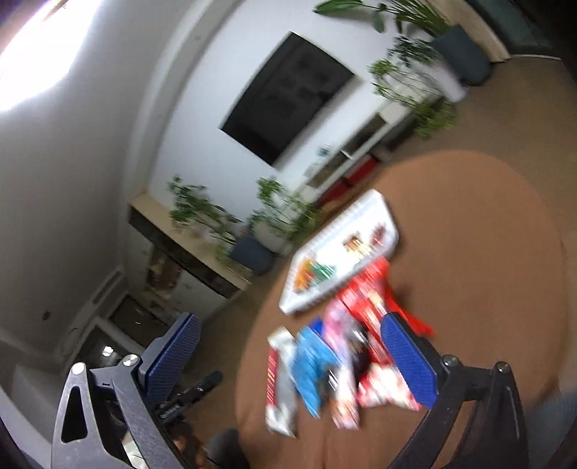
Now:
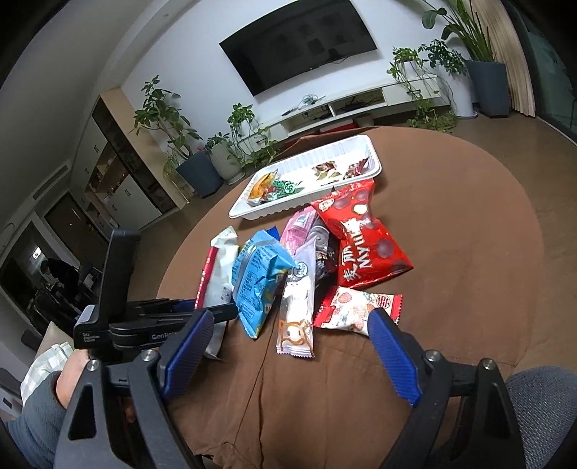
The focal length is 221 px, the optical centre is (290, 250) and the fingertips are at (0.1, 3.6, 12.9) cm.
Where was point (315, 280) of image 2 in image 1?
[352, 368]
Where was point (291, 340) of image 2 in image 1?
[342, 417]
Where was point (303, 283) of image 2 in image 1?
[343, 373]
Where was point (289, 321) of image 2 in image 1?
[339, 403]
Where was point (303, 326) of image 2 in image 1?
[348, 405]
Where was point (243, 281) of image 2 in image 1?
[301, 377]
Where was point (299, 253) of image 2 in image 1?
[336, 349]
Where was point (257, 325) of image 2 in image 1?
[318, 408]
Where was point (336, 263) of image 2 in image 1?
[367, 348]
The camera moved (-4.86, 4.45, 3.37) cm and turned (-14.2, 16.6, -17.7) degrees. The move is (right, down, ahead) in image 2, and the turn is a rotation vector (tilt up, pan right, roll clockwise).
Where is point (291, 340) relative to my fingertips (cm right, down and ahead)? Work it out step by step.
In image 1: (342, 417)
Lens distortion: significant, but it mostly cancels in the depth
Without the rotation = (342, 417) rotated by (14.2, -16.6, 17.7) degrees = (237, 342)
Parallax in x = 237 - 291 = -54 px
Pixels from centre = 237 - 290 = -53 px
Depth = (focal length · move right - pixels from centre · move ahead) / parallax = (221 · (-4.86) - (-53) · 3.37) / (-54) = (-1074.06 - (-178.61)) / (-54) = -895.45 / (-54) = 16.6 cm
Right of the camera ≈ 0.1 cm
Down from the camera ≈ 7.1 cm
Offset = (right, down, depth) - fingertips = (0.1, 7.1, 16.6) - (0.1, 3.6, 12.9) = (0.0, 3.5, 3.7) cm
Between the fingers? no
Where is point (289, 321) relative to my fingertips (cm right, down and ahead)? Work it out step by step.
In image 1: (339, 403)
Lens distortion: significant, but it mostly cancels in the depth
Without the rotation = (339, 403) rotated by (14.2, -16.6, 17.7) degrees = (238, 331)
Parallax in x = 238 - 289 = -51 px
Pixels from centre = 238 - 290 = -52 px
Depth = (focal length · move right - pixels from centre · move ahead) / parallax = (221 · (-4.86) - (-52) · 3.37) / (-51) = (-1074.06 - (-175.24)) / (-51) = -898.82 / (-51) = 17.6 cm
Right of the camera ≈ 0.0 cm
Down from the camera ≈ 5.8 cm
Offset = (right, down, depth) - fingertips = (0.0, 5.8, 17.6) - (0.1, 3.6, 12.9) = (-0.1, 2.2, 4.7) cm
Between the fingers? no
